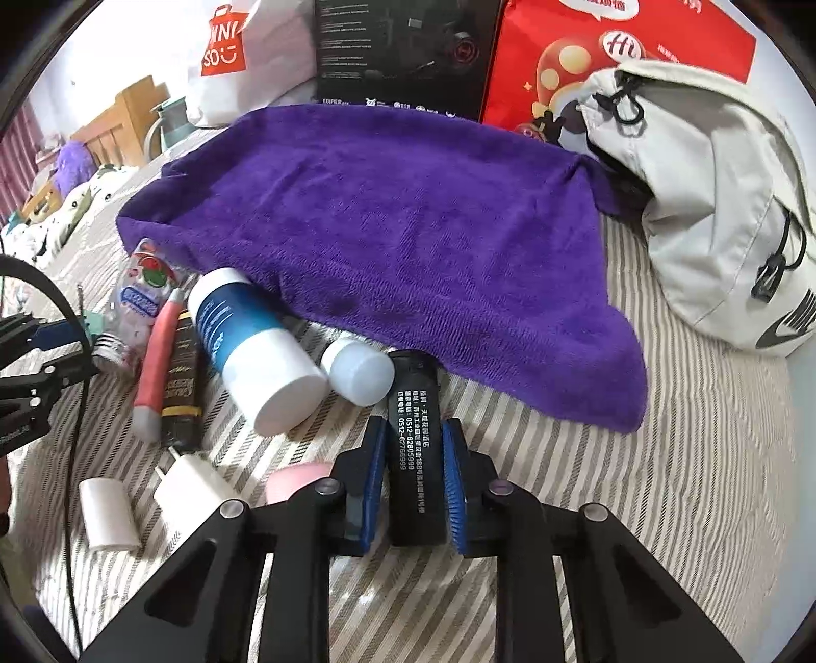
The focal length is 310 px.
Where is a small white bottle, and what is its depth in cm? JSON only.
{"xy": [359, 375], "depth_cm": 11.3}
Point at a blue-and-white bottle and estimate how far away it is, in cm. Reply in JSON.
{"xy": [250, 341], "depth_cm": 10.4}
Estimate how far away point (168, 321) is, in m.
0.130
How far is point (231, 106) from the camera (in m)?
0.262
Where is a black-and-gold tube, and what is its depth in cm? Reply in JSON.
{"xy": [181, 387], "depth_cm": 11.7}
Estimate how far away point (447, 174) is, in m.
0.217
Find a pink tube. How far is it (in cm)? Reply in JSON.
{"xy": [155, 357], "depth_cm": 11.9}
